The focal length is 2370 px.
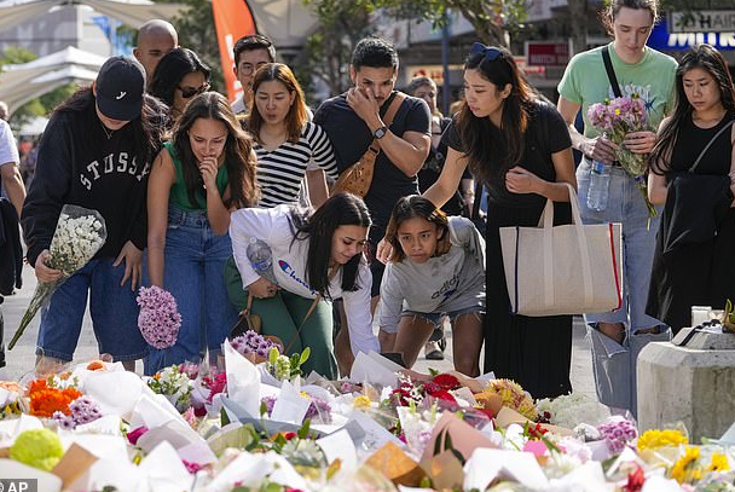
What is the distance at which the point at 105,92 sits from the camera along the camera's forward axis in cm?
1054

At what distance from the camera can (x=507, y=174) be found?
10985 mm

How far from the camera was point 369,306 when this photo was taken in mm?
10993

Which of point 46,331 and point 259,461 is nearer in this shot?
point 259,461

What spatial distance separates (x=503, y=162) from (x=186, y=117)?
4.93ft

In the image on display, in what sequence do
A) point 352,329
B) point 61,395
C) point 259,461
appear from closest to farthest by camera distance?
point 259,461, point 61,395, point 352,329

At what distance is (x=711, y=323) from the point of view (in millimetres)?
8683

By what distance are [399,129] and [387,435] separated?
5.49m

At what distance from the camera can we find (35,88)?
209 ft

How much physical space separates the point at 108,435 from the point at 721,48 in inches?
1180

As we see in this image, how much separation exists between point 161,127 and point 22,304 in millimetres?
13659

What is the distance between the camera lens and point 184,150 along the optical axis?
11151 millimetres

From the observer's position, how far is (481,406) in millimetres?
8285

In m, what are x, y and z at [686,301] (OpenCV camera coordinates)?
(1.52, 0.26, 11.28)

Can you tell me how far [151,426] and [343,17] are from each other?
5308 centimetres

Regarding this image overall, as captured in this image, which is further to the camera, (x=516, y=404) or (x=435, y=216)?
(x=435, y=216)

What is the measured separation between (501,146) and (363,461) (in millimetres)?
5020

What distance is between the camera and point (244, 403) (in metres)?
7.79

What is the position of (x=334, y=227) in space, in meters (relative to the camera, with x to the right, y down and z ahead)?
(-0.15, -0.08, 10.71)

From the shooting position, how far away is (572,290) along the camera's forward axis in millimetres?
10853

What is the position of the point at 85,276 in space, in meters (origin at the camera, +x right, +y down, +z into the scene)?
(-1.31, 0.14, 11.03)

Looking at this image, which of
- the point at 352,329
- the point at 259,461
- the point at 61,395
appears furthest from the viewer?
the point at 352,329

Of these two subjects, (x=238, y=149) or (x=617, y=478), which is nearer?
(x=617, y=478)
